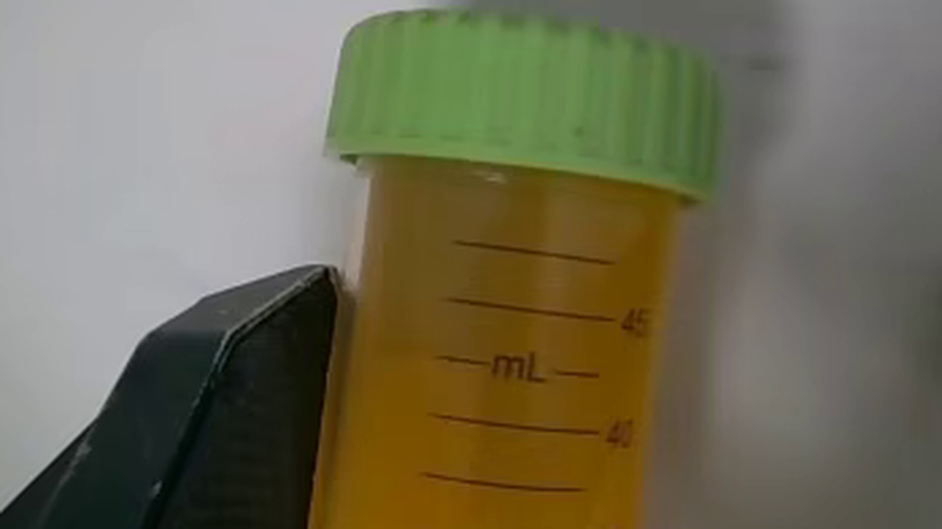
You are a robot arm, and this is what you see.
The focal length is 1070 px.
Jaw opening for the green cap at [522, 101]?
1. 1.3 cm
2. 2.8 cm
1
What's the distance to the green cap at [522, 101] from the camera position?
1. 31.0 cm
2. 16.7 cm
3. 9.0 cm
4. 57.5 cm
3
